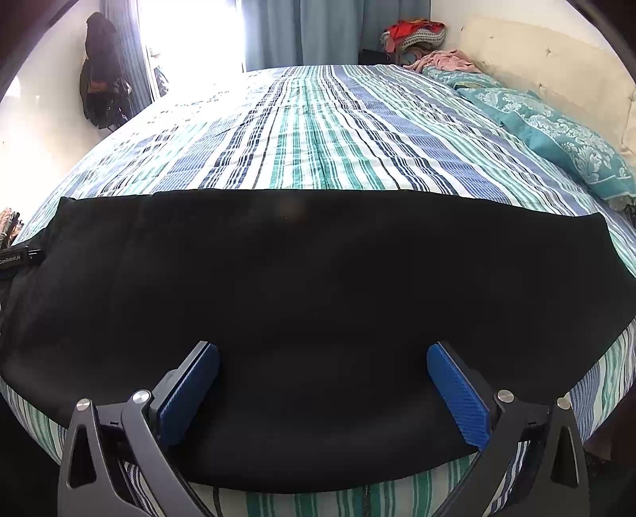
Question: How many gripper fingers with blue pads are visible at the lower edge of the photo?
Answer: Two gripper fingers with blue pads are visible.

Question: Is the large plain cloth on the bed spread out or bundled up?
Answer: The cloth is spread out flat across the bed.

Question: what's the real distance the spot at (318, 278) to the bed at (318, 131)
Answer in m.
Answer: 0.267 meters

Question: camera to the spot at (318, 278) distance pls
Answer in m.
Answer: 0.131 meters

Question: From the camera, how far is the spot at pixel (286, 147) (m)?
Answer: 0.265 meters

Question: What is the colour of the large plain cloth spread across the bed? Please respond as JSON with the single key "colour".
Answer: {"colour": "black"}

